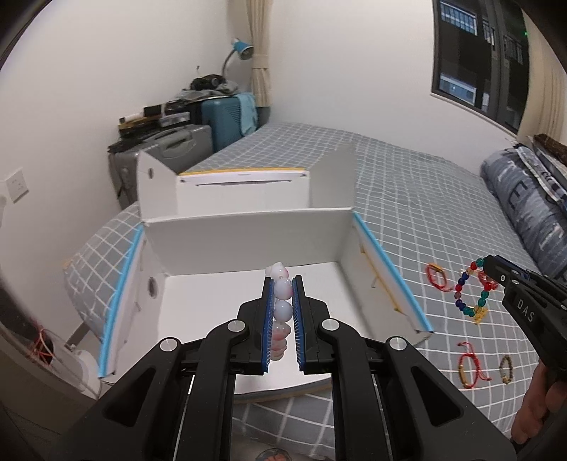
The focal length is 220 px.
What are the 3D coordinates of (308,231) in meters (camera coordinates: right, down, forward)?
(0.043, -0.002, 0.351)

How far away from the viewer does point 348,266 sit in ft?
1.218

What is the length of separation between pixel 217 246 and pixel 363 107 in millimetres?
1178

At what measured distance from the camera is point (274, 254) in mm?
369

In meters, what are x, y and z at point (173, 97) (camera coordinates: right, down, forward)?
(-0.554, -0.696, 0.861)

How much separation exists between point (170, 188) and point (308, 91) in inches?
42.63

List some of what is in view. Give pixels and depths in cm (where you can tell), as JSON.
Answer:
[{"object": "pink bead bracelet", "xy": [282, 312]}, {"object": "open white box", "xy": [245, 244], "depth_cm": 34.3}]

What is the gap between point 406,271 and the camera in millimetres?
400

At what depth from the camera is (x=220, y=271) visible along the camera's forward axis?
371 millimetres

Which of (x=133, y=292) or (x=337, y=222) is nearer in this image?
(x=133, y=292)

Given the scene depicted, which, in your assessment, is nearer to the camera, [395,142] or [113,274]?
[113,274]

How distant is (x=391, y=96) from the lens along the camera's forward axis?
3.087 feet

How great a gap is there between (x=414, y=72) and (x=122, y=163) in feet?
4.878

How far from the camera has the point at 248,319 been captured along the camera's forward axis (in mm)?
85

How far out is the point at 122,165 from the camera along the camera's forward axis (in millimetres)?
622

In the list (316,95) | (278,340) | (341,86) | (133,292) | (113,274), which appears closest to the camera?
(278,340)

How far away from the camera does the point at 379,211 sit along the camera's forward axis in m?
0.602

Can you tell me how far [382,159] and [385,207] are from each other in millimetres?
467
